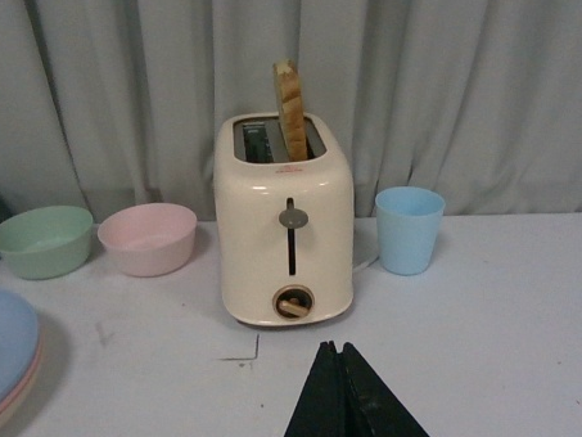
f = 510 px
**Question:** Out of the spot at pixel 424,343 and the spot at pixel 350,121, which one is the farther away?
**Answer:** Of the spot at pixel 424,343 and the spot at pixel 350,121, the one sitting further away is the spot at pixel 350,121.

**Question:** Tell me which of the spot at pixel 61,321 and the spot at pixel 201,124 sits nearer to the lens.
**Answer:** Comparing the spot at pixel 61,321 with the spot at pixel 201,124, the nearer to the camera is the spot at pixel 61,321.

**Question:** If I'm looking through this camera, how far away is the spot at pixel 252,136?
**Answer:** The camera depth at the spot at pixel 252,136 is 56.0 cm.

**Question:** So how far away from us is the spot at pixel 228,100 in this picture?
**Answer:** Seen from the camera, the spot at pixel 228,100 lies at a depth of 60.0 cm.

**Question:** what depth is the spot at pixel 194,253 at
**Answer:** In camera coordinates, the spot at pixel 194,253 has a depth of 64.1 cm.

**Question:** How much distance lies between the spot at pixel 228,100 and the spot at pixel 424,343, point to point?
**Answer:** In the real scene, the spot at pixel 228,100 and the spot at pixel 424,343 are separated by 34.5 cm, point to point.

